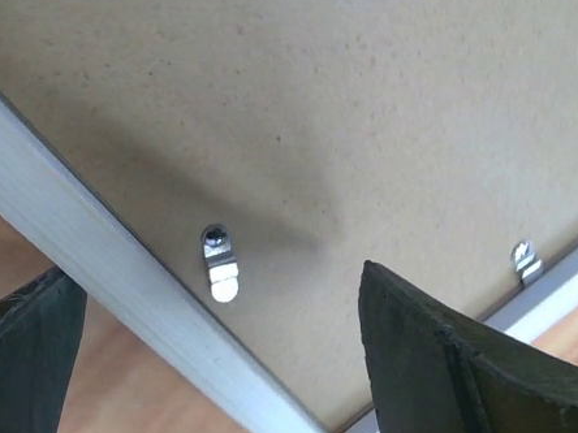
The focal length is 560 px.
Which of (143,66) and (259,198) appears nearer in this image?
(143,66)

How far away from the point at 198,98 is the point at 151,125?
0.013 metres

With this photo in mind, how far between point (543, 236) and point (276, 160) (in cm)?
10.6

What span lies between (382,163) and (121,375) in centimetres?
10.0

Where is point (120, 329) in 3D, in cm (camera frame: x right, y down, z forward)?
(-5.0, 3.3, 16.1)

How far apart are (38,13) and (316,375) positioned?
141mm

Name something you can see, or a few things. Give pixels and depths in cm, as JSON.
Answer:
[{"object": "small metal clip", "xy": [220, 263], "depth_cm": 16.1}, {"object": "board", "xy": [341, 57], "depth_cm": 14.7}]

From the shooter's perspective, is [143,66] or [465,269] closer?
[143,66]

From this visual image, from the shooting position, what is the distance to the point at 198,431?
19.2cm

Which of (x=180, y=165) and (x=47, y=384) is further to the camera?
(x=180, y=165)

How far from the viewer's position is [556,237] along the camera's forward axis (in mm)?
205

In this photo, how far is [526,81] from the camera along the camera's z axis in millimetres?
172

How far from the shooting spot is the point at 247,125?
0.145 metres

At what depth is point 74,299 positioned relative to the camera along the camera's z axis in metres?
0.130

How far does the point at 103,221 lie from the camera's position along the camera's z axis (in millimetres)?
139

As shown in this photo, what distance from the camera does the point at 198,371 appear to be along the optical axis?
0.566 feet

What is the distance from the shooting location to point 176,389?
180 millimetres

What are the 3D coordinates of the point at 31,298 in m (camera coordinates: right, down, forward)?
(-0.050, 0.016, 0.105)
